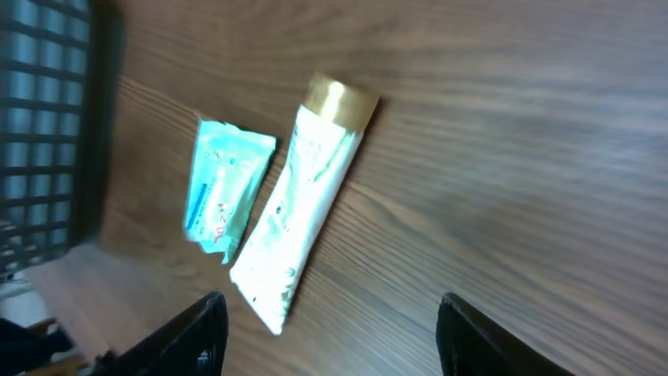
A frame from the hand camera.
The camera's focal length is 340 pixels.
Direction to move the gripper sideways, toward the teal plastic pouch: left.
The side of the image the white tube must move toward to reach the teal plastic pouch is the left.
